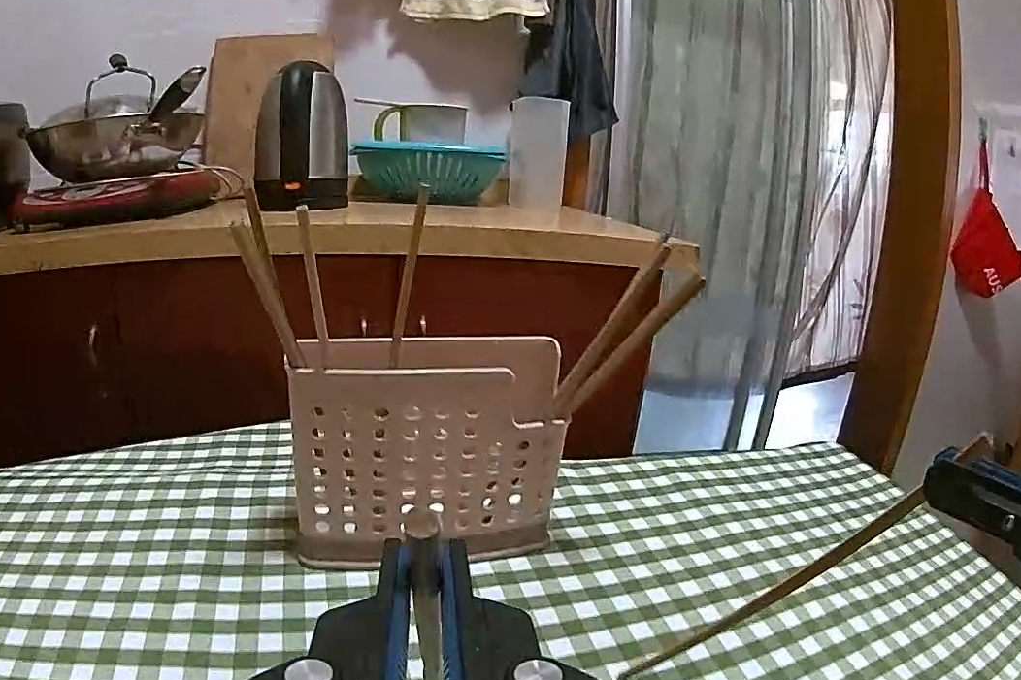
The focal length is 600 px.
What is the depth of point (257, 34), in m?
1.041
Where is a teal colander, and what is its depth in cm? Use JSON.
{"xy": [455, 173], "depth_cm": 96.0}
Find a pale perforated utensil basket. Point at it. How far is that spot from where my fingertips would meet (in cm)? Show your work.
Where the fingertips would meet: at (423, 567), depth: about 13.1 cm
Pale perforated utensil basket: at (455, 431), depth: about 37.3 cm
Forward = object depth - fingertip depth = 37.3 - 13.1 = 24.2 cm
Right of the fingertips: about 2.0 cm
Down from the fingertips: about -2.3 cm
Distance = sqrt(forward^2 + right^2 + down^2) = sqrt(24.2^2 + 2.0^2 + (-2.3)^2) = 24.4 cm
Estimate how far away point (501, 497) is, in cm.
40.5
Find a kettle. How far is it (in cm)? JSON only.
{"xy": [299, 138], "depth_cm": 77.8}
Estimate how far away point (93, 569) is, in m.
0.376
